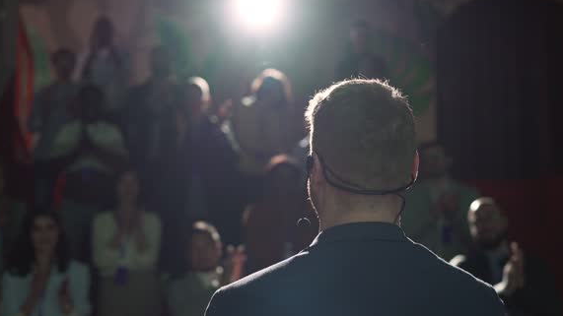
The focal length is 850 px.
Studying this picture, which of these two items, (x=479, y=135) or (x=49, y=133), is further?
(x=479, y=135)

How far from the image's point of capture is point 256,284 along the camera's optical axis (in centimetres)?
134

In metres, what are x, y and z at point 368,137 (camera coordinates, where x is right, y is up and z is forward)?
(0.14, 0.03, 1.39)

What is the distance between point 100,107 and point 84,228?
1.03m

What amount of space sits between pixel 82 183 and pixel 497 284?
287 cm

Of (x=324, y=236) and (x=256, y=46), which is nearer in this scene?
(x=324, y=236)

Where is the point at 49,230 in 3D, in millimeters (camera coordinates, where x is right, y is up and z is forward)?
(-1343, -423, 4923)

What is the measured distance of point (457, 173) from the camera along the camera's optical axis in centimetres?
973

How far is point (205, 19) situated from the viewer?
10040 millimetres

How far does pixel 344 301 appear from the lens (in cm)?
133

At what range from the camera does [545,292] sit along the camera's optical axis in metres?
4.69

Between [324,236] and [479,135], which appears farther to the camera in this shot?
[479,135]

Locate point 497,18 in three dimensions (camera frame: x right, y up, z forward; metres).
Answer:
(2.55, 1.66, 10.11)

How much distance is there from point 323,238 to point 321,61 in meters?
8.83

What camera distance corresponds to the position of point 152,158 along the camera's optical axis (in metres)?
6.14

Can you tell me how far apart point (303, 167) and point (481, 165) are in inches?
178

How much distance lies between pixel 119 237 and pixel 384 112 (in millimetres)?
4112

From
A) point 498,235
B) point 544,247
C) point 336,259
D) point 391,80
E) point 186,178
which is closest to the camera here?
point 336,259

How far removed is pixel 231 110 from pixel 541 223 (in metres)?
2.75

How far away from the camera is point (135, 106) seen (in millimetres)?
6646

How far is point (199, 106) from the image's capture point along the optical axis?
20.7 feet

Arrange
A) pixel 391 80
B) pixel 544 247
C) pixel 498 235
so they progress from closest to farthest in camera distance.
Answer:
pixel 498 235
pixel 544 247
pixel 391 80

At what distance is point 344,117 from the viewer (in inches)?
54.8
